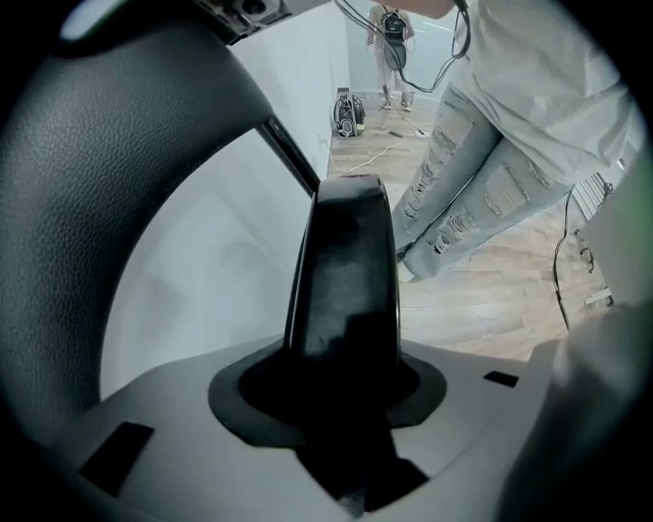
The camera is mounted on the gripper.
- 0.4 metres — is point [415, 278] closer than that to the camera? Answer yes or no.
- No
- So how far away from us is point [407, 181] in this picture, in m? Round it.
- Close to 1.04 metres.
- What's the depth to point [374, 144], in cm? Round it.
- Roughly 129 centimetres from the viewpoint.
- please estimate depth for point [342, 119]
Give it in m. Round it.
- Estimated at 1.23 metres.
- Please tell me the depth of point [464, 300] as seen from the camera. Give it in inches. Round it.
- Maybe 27 inches.
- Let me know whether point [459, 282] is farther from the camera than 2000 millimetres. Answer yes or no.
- No
